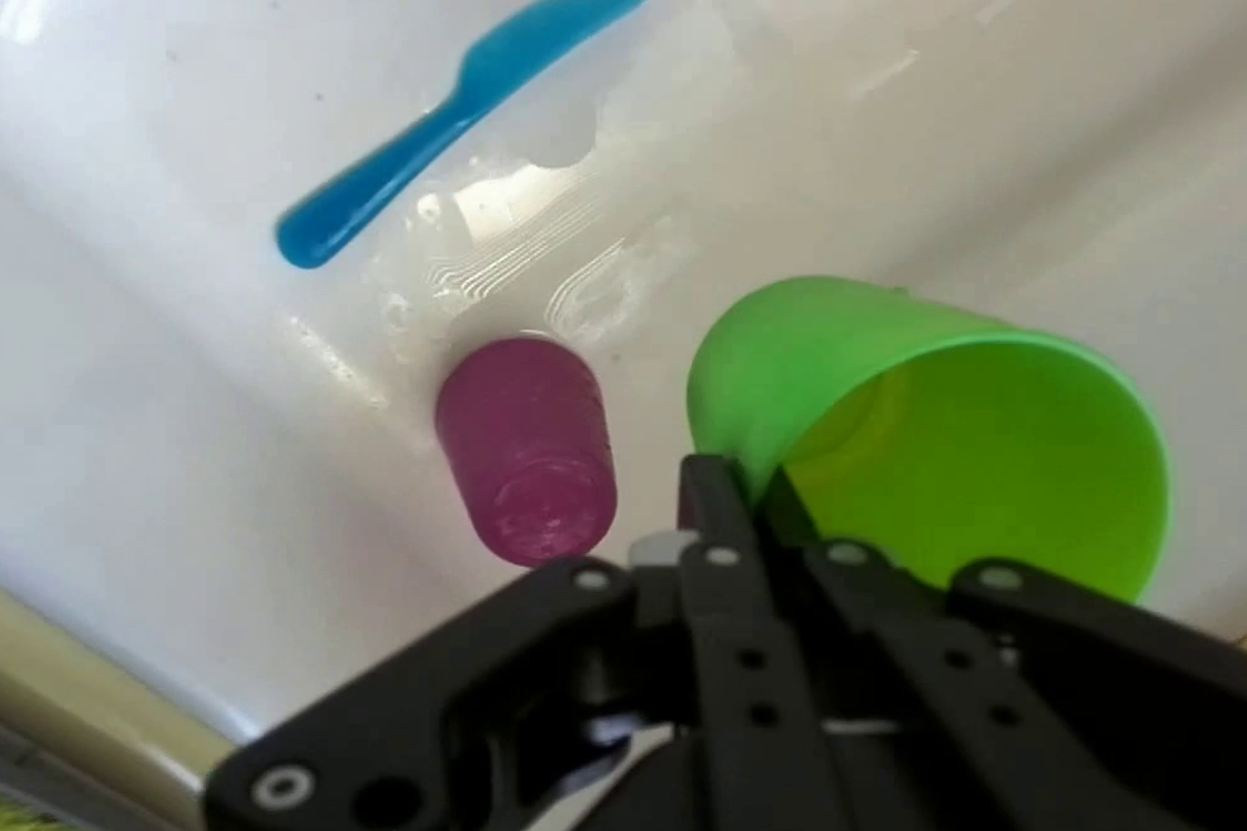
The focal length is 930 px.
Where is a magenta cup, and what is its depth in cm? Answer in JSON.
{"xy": [519, 397], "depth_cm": 37.3}
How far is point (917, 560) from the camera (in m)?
0.20
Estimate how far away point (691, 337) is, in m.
0.42
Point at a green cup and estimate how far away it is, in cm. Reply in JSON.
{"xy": [963, 442], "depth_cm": 19.8}
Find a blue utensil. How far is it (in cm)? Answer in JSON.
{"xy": [569, 14], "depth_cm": 34.9}
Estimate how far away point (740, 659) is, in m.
0.10
